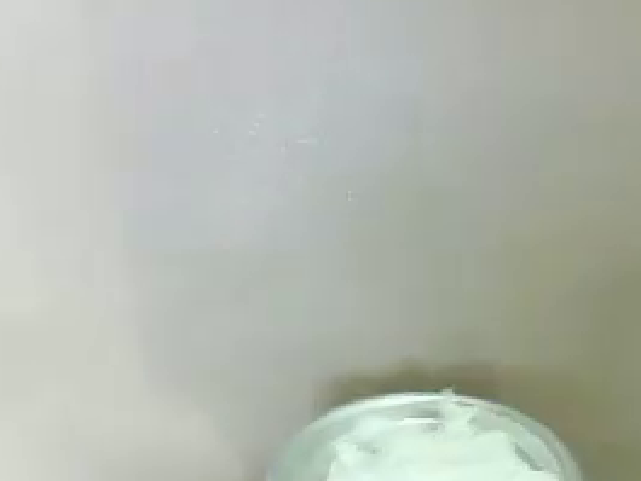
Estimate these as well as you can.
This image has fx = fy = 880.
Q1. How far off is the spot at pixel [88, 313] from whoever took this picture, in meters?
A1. 0.152 meters.

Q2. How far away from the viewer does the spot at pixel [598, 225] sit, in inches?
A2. 5.4 inches.

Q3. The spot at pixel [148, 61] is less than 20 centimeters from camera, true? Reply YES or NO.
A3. YES.

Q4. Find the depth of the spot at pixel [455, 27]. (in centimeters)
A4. 13.2 centimeters.

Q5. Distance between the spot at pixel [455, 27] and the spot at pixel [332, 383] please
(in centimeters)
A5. 6.3 centimeters.

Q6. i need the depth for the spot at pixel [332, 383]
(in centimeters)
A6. 15.0 centimeters.

